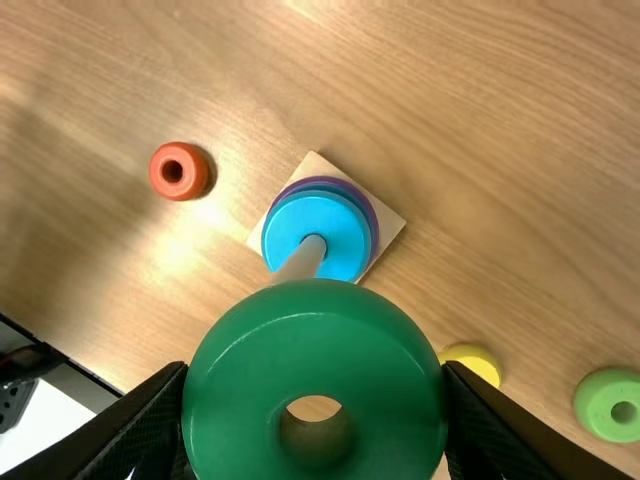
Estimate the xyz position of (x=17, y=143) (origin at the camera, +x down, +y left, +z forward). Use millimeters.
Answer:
(-81, 243, 315)

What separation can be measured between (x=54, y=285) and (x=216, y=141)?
192mm

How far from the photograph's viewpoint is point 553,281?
0.283 meters

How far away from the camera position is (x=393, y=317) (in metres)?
0.080

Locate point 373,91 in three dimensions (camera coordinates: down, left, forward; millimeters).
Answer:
(-107, -43, 276)

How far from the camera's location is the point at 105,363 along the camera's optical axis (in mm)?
338

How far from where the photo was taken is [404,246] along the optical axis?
0.958ft

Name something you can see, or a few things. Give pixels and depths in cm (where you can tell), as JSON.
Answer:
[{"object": "dark green ring", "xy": [231, 380]}, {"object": "purple ring", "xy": [373, 223]}, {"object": "orange ring", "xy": [172, 191]}, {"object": "light blue ring", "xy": [335, 225]}, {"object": "light green ring", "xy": [592, 405]}, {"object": "peg", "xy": [302, 262], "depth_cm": 17.3}]

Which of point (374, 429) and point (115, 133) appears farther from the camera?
point (115, 133)

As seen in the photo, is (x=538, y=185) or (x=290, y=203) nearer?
(x=290, y=203)

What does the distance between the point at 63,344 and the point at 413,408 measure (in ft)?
1.186

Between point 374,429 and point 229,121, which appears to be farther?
point 229,121

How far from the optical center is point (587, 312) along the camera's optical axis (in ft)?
0.932

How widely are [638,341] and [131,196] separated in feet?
1.321

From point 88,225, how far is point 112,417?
0.299m

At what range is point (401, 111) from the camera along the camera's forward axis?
0.276 metres

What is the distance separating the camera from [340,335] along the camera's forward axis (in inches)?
2.98

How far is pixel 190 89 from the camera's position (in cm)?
29.2
